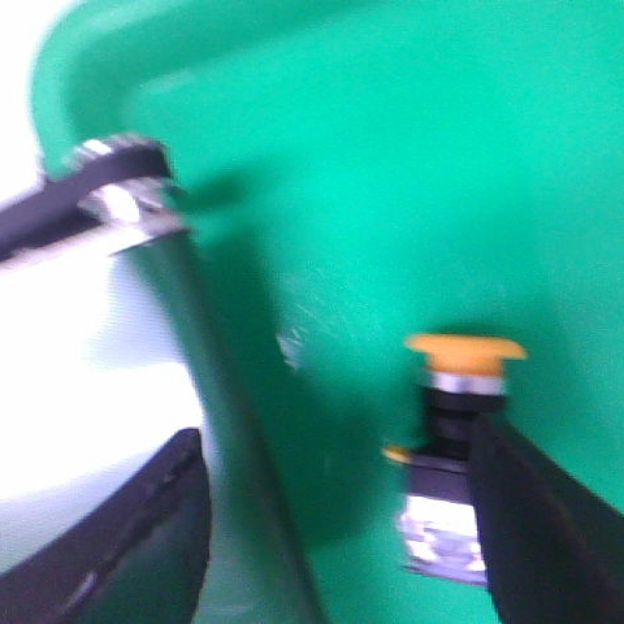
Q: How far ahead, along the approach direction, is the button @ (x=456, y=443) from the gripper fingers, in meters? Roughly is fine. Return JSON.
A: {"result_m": 0.08}
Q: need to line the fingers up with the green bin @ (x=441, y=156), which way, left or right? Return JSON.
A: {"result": "right"}
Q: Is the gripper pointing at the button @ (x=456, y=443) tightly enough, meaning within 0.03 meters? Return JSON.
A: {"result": false}
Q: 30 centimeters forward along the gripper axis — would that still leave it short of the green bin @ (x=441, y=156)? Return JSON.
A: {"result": false}
